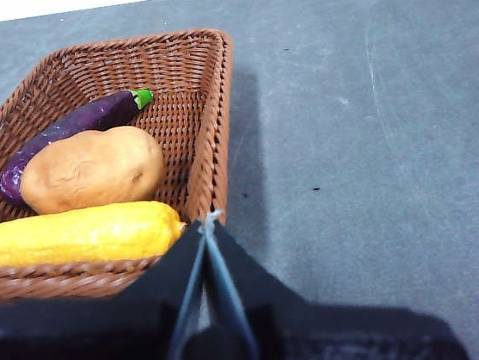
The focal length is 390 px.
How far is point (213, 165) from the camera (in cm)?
22.9
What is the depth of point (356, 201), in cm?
27.3
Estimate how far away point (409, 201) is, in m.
0.266
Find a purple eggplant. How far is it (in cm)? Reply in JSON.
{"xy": [113, 110], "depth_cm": 33.9}
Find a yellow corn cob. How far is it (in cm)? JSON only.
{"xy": [130, 230], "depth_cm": 21.5}
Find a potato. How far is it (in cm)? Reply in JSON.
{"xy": [94, 168], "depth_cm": 24.0}
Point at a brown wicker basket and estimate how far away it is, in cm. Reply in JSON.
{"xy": [183, 66], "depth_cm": 40.0}
